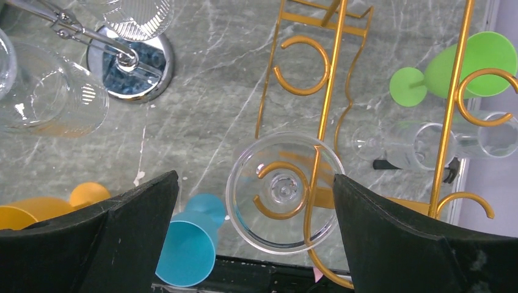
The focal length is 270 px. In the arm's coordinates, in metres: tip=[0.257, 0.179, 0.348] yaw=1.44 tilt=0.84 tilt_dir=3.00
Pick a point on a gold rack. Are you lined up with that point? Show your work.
Gold rack: pixel (317, 195)
Spot straight below the gripper: (253, 177)
Gap right in the picture: about 0.039 m
Gap up in the picture: about -0.013 m
Picture right, in the arm's axes = (cos(yaw), sin(yaw)) = (cos(1.44), sin(1.44)) = (0.130, 0.991)
Picture up, in the arm's axes = (-sin(yaw), cos(yaw)) = (-0.991, 0.130)
Move = gap right * picture right + gap up * picture up = 0.039 * (0.130, 0.991) + (-0.013) * (-0.991, 0.130) = (0.018, 0.037) m
Target = tip + move = (0.257, 0.179) + (0.018, 0.037) = (0.275, 0.216) m
Length of the move = sqrt(0.018^2 + 0.037^2) = 0.041 m
Lined up (within 0.02 m)? 0.041 >= 0.02, so no
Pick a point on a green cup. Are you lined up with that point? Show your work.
Green cup: pixel (490, 53)
Spot straight below the gripper: (253, 177)
Gap right in the picture: about 0.315 m
Gap up in the picture: about 0.137 m
Picture right, in the arm's axes = (cos(yaw), sin(yaw)) = (cos(1.44), sin(1.44)) = (0.130, 0.991)
Picture up, in the arm's axes = (-sin(yaw), cos(yaw)) = (-0.991, 0.130)
Move = gap right * picture right + gap up * picture up = 0.315 * (0.130, 0.991) + 0.137 * (-0.991, 0.130) = (-0.095, 0.330) m
Target = tip + move = (0.257, 0.179) + (-0.095, 0.330) = (0.162, 0.509) m
Length of the move = sqrt((-0.095)^2 + 0.330^2) = 0.343 m
Lined up (within 0.02 m)? 0.343 >= 0.02, so no
